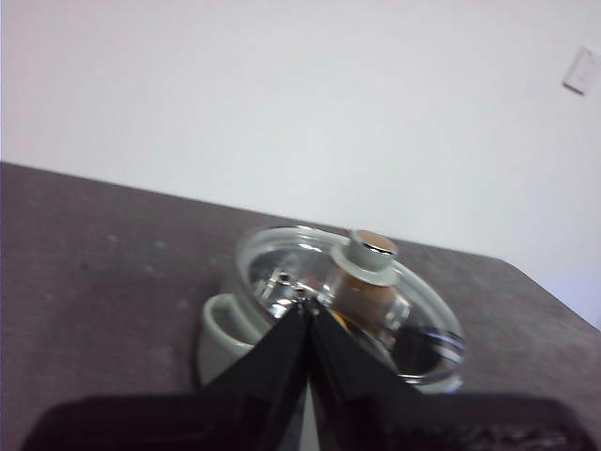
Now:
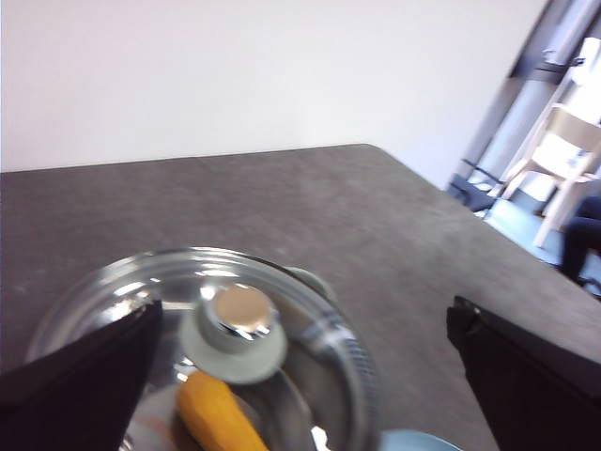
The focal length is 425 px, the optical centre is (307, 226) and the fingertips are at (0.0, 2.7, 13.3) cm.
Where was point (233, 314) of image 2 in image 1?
[371, 241]
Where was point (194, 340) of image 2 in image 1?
[341, 257]
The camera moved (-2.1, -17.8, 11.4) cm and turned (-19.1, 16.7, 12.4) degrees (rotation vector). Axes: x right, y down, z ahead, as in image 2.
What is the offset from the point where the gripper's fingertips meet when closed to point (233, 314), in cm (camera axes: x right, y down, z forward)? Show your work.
In image 1: (371, 241)
Lens distortion: small
Corrected for the turn = (371, 241) rotated by (19.1, -16.7, -12.4) degrees = (232, 94)
Parallax in y = 94 - 314 = -220 px
Pixels from centre = 94 - 226 = -132 px
Depth = (focal length * move down - pixels from centre * move ahead) / parallax = (425 * (-17.8) - (-132) * 11.4) / (-220) = (-7565 - (-1504.8)) / (-220) = -6060.2 / (-220) = 27.5 cm
Right of the camera = (x - centre x) * depth / focal length = (233 - 307) * 27.5 / 425 = -4.8 cm
Down from the camera = (y - centre y) * depth / focal length = (314 - 226) * 27.5 / 425 = 5.7 cm
From the fingertips = (right, down, depth) - fingertips = (-4.8, 5.7, 27.5) - (0.0, 2.7, 13.3) = (-4.8, 3.0, 14.2) cm
Between the fingers? no
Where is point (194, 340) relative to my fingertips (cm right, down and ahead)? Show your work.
In image 1: (341, 257)
Lens distortion: small
Corrected for the turn = (341, 257) rotated by (19.1, -16.7, -12.4) degrees = (205, 118)
Parallax in y = 118 - 340 = -222 px
Pixels from centre = 118 - 226 = -108 px
Depth = (focal length * move down - pixels from centre * move ahead) / parallax = (425 * (-17.8) - (-108) * 11.4) / (-222) = (-7565 - (-1231.2)) / (-222) = -6333.8 / (-222) = 28.5 cm
Right of the camera = (x - centre x) * depth / focal length = (194 - 307) * 28.5 / 425 = -7.6 cm
Down from the camera = (y - centre y) * depth / focal length = (340 - 226) * 28.5 / 425 = 7.6 cm
From the fingertips = (right, down, depth) - fingertips = (-7.6, 7.6, 28.5) - (0.0, 2.7, 13.3) = (-7.6, 4.9, 15.2) cm
Between the fingers? no
